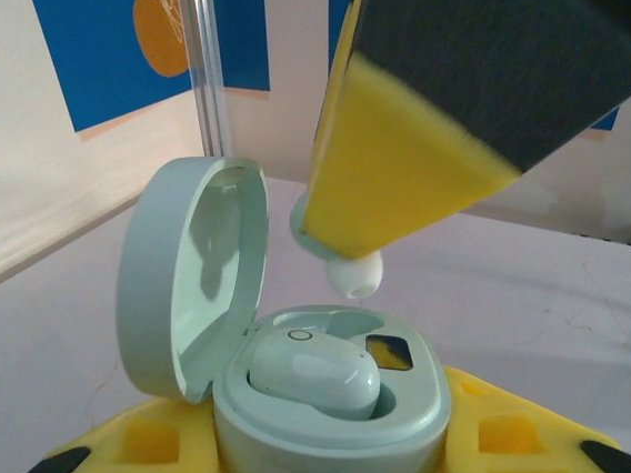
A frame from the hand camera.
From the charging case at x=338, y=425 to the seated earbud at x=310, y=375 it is 0.9 cm.
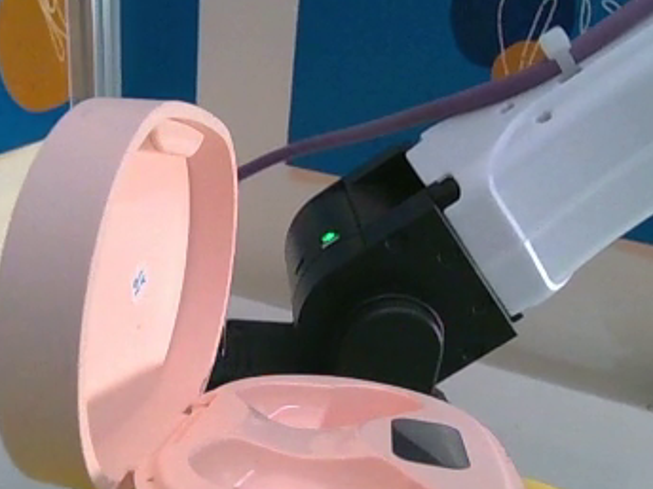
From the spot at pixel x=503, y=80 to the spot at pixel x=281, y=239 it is 59.0 cm.
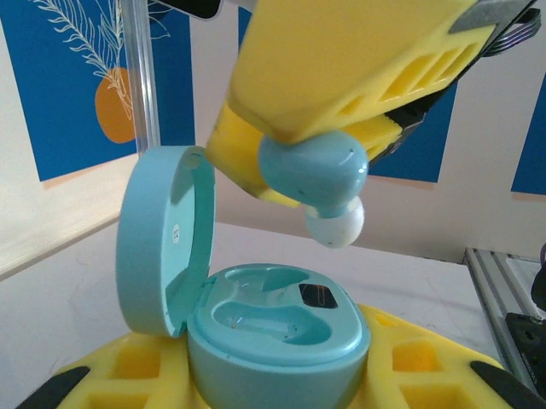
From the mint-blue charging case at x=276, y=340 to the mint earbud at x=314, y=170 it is 3.1 cm.
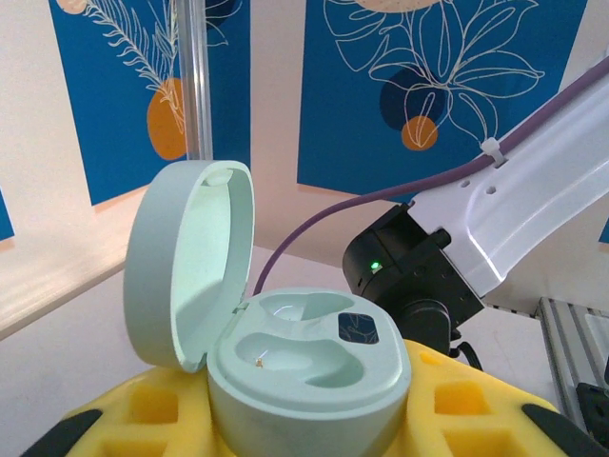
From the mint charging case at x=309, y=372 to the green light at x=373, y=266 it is 16.6 cm.
